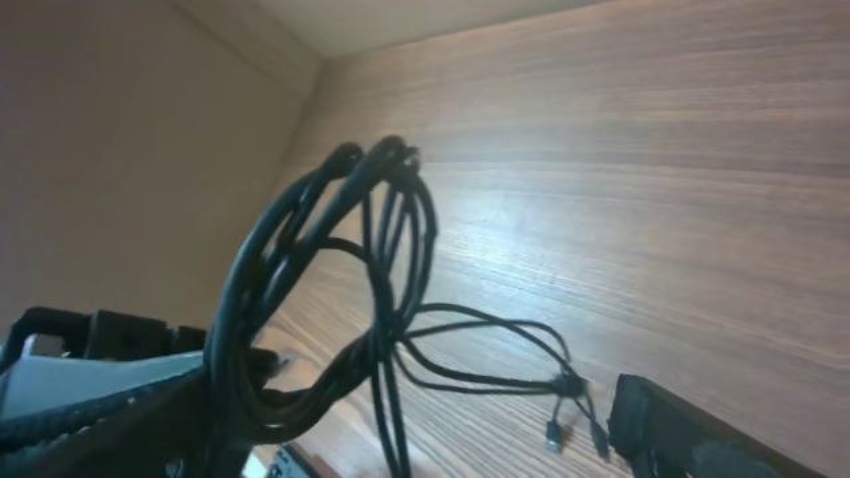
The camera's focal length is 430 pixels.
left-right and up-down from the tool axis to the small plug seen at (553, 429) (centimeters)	right by 13.2 / down by 28.5
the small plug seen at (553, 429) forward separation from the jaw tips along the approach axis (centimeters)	24.3
